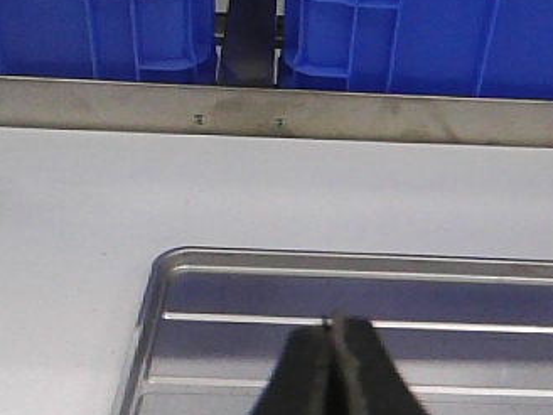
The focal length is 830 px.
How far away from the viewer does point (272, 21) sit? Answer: approximately 66 centimetres
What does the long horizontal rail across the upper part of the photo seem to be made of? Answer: Metal
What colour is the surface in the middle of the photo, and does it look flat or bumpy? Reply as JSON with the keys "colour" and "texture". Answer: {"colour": "white", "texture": "flat"}
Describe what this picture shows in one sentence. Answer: A shallow grey metal tray with raised bars lies on a white surface, with blue plastic containers behind a metal rail at the back and a blurry dark gripper at the bottom edge.
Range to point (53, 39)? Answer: approximately 56 centimetres
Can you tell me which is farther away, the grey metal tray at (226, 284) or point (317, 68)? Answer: point (317, 68)
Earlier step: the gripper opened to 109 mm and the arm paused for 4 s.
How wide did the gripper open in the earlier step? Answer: 109 mm
